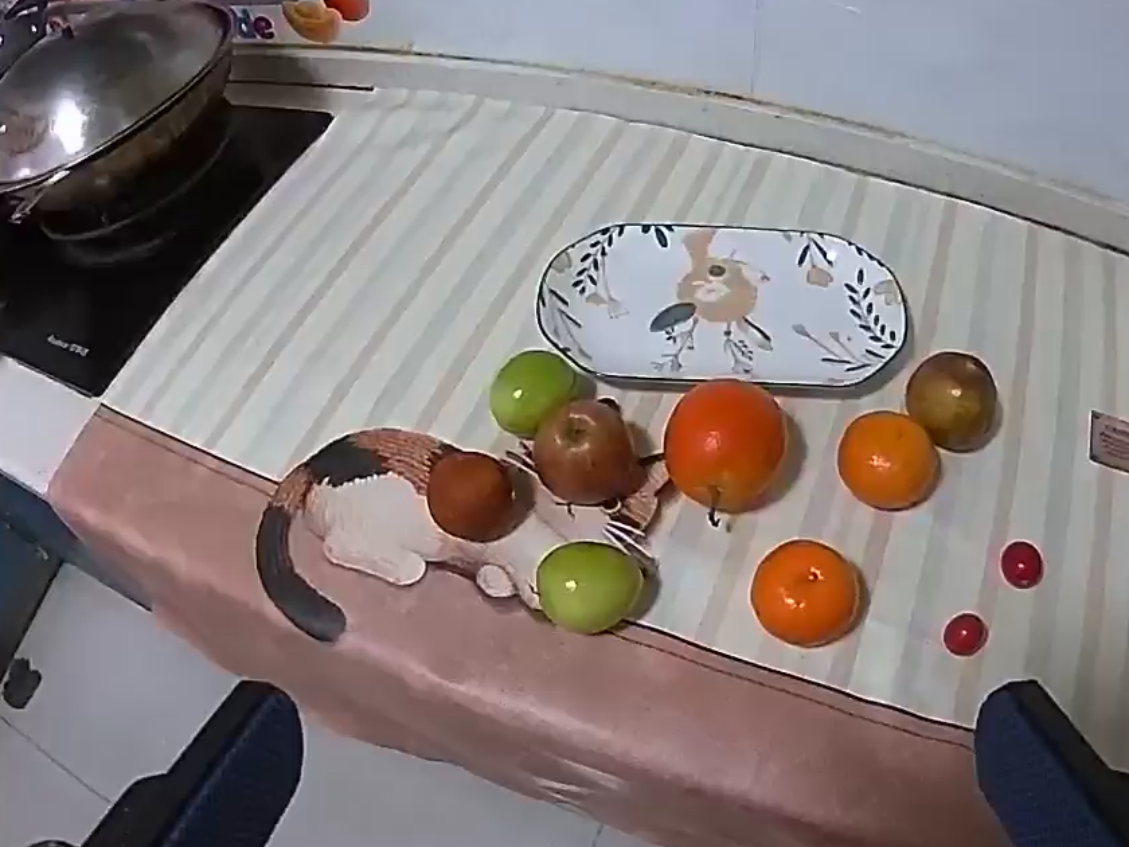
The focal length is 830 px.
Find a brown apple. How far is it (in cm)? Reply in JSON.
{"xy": [579, 447], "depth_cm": 49.6}
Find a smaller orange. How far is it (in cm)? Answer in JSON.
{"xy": [804, 592], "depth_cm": 45.4}
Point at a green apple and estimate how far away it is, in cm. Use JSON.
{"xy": [588, 580], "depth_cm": 46.4}
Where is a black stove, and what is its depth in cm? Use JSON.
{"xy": [58, 307], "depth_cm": 66.7}
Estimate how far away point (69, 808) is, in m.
1.10
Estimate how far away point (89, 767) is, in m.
1.15
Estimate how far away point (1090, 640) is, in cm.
47.0
